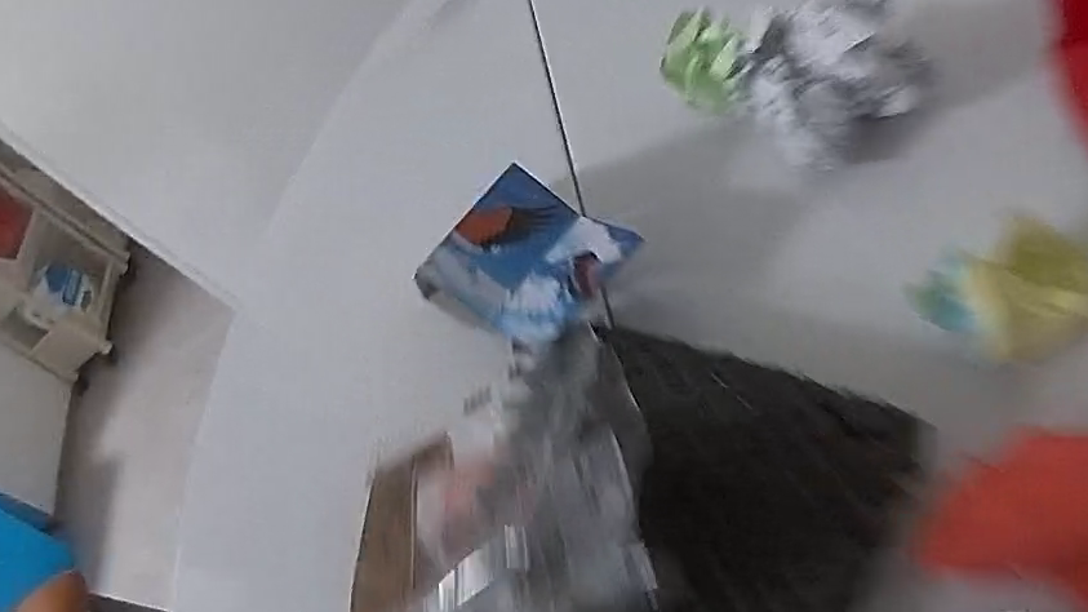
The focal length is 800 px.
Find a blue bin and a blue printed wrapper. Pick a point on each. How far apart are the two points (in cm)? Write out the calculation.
Blue bin: at (1, 563), depth ≈ 139.5 cm
Blue printed wrapper: at (531, 253), depth ≈ 23.9 cm
Difference in the image plane ≈ 160.0 cm
Depth difference = 139.5 - 23.9 = 115.6 cm
Straight-line distance = √(difference in the image plane² + depth difference²) = √(160.0² + 115.6²) = 197.4 cm
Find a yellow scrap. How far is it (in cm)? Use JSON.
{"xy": [1021, 285], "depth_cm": 18.5}
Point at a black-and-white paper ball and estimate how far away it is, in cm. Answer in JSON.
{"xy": [827, 72], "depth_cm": 21.8}
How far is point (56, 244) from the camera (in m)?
1.771
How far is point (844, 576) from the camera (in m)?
0.179
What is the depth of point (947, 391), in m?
0.200
